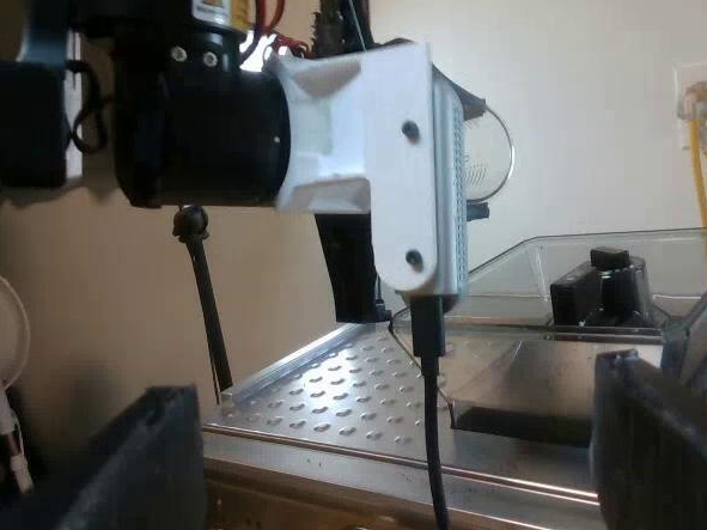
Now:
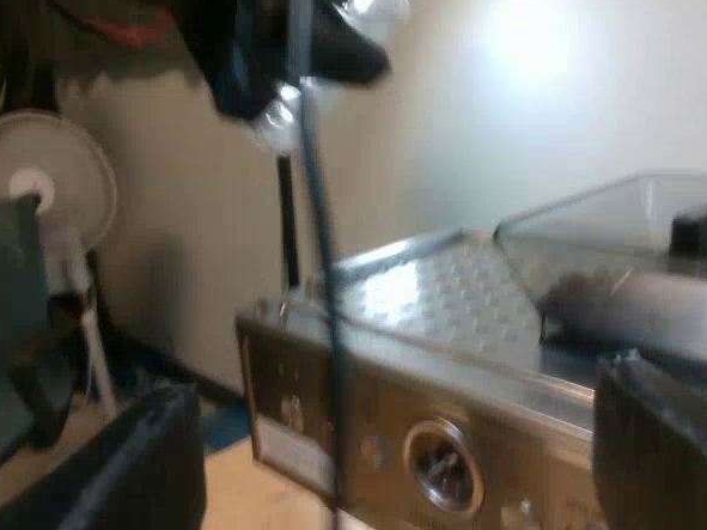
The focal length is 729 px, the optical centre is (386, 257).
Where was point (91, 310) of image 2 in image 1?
[19, 454]
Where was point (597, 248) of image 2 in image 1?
[485, 326]
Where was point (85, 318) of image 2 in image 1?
[15, 464]
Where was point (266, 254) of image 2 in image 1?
[195, 363]
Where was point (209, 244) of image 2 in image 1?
[135, 363]
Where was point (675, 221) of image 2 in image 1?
[552, 287]
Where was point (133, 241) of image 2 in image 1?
[54, 372]
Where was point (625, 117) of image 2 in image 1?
[519, 179]
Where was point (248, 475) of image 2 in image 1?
out of view
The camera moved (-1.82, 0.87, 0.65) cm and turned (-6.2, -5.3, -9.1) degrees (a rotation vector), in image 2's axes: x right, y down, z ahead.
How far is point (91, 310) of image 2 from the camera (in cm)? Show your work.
Match in image 1: (19, 454)
Lens distortion: small
Corrected for the turn = (19, 454) rotated by (6.2, 5.3, 9.1) degrees = (87, 314)
Parallax in x = 87 - 91 = -4 px, too small to triangulate
Depth ≈ 218.9 cm
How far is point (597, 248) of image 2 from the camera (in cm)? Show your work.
Match in image 1: (485, 326)
Lens distortion: small
Corrected for the turn = (485, 326) rotated by (6.2, 5.3, 9.1) degrees = (548, 268)
Parallax in x = 548 - 597 = -49 px
Pixels from centre = 548 - 386 = 162 px
Depth = (focal length × move right - pixels from centre × move ahead) / parallax = (729 × (-1.82) - 162 × 0.65) / (-49) = (-1326.78 - 105.3) / (-49) = -1432.08 / (-49) = 29.2 cm
